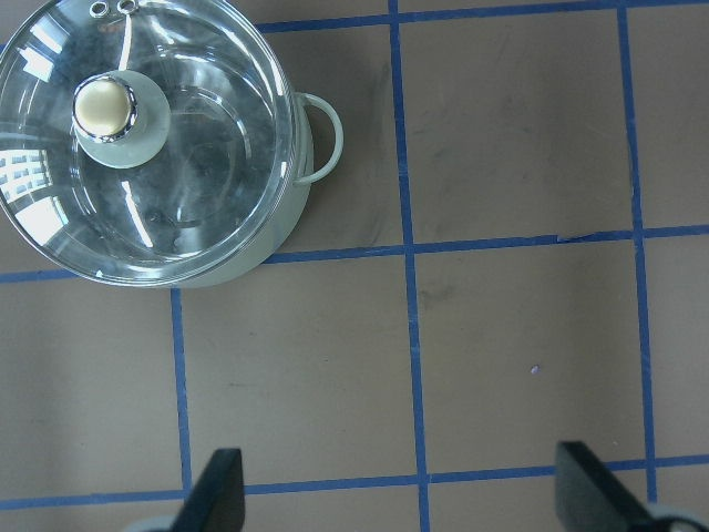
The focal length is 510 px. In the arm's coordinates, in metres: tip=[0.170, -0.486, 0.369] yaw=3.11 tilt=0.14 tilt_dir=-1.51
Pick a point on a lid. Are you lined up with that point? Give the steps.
Lid: pixel (149, 121)
Where the gripper would land: (375, 337)
Error right in the image ≈ -0.156 m
Error up in the image ≈ 0.169 m
Image right, in the arm's axes = (cos(yaw), sin(yaw)) = (cos(3.11), sin(3.11)) = (-1.000, 0.032)
Image up, in the arm's axes = (-sin(yaw), cos(yaw)) = (-0.032, -1.000)
Move = error right * image right + error up * image up = -0.156 * (-1.000, 0.032) + 0.169 * (-0.032, -1.000) = (0.151, -0.174) m
Target = tip + move = (0.170, -0.486) + (0.151, -0.174) = (0.321, -0.660) m
Length of the move = sqrt(0.151^2 + (-0.174)^2) = 0.230 m
Lined up (within 0.02 m)? 0.230 >= 0.02, so no
